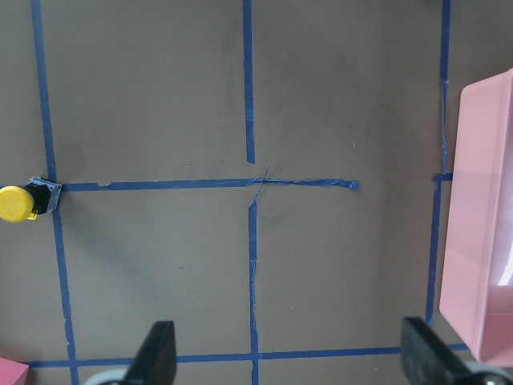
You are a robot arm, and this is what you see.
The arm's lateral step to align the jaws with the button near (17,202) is 26 cm left.
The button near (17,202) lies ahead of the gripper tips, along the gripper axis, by 22 cm.
